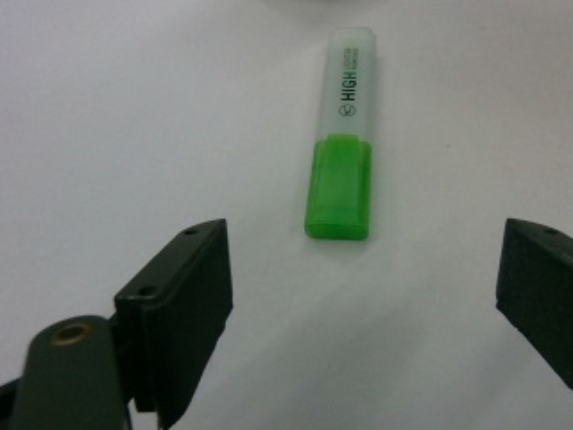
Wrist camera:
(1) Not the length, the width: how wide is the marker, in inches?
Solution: 1.0 inches
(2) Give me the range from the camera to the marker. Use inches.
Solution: 6.7 inches
